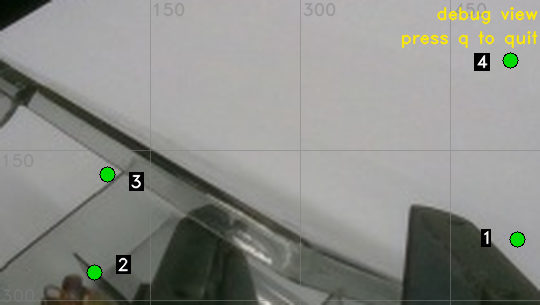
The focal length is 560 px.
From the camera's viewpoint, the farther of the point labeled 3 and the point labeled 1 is the point labeled 3.
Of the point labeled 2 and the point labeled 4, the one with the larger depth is the point labeled 4.
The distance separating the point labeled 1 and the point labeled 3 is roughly 23.7 cm.
